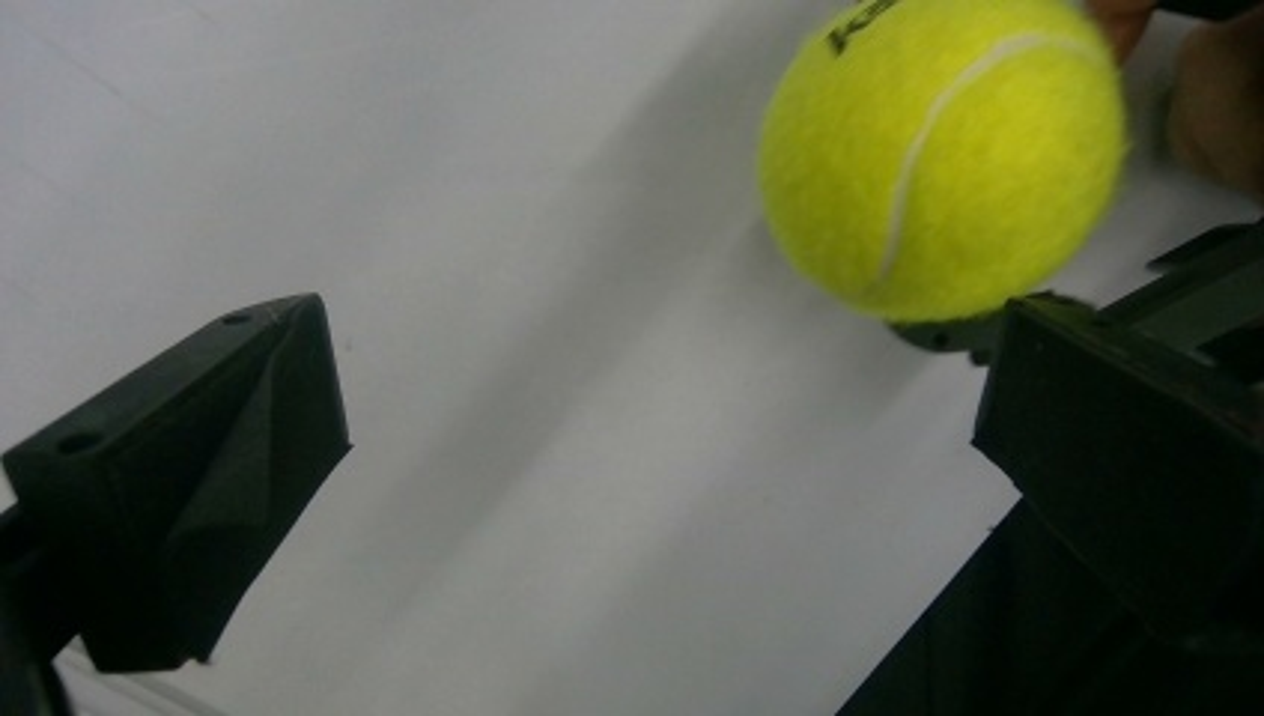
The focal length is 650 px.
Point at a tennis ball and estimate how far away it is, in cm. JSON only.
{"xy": [946, 138], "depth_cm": 11.1}
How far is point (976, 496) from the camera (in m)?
0.216
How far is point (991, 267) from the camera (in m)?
0.121
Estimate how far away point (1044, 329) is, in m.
0.078
